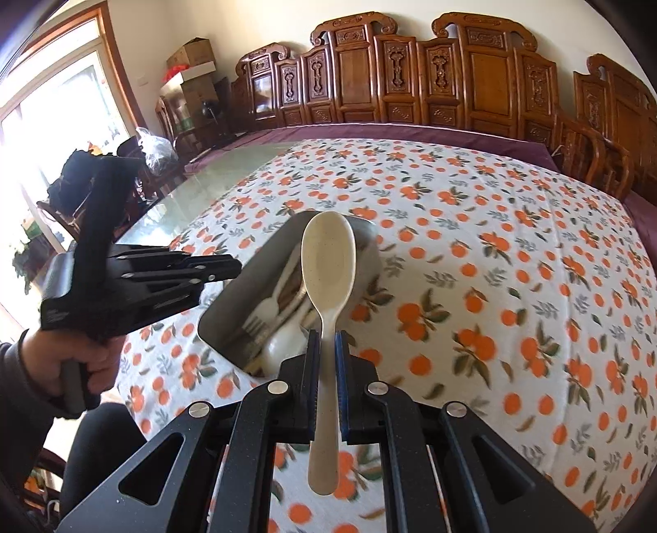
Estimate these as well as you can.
(1) How far is point (276,121) from where the picture was taken, in centimetres?
Solution: 147.5 cm
(2) What's the spatial distance between point (276,121) and point (511,279), in centimetres?
Solution: 172.6 cm
(3) Estimate the camera's range to point (281,110). [centimetres]
Solution: 141.0 cm
(4) Which is closer to where the photo was taken from, point (328,453) or point (498,384)?
Solution: Point (328,453)
(5) Point (520,397) or point (511,279): which one is nearer the camera?
Solution: Point (520,397)
